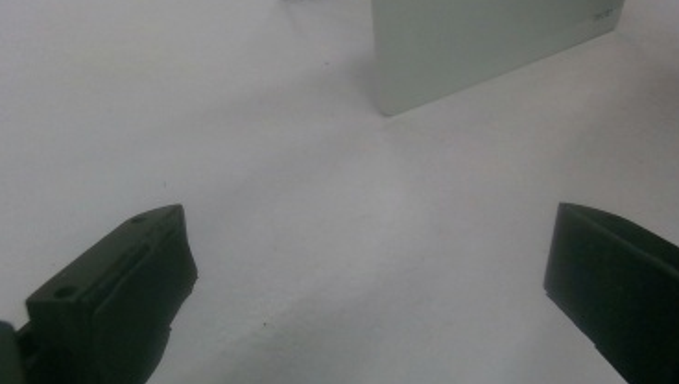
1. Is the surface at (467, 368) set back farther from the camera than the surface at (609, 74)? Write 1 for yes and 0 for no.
0
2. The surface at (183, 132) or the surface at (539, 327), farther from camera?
the surface at (183, 132)
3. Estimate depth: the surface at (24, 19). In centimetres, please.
24 cm
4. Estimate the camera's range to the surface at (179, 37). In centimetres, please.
24 cm
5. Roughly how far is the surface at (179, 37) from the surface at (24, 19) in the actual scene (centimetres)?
10 cm
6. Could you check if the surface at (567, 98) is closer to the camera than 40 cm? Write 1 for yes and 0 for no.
1
